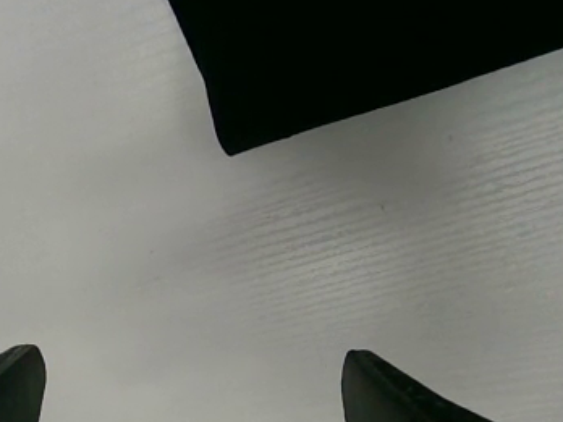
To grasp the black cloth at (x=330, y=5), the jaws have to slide right.
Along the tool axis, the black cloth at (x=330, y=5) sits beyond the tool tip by 9.1 cm.
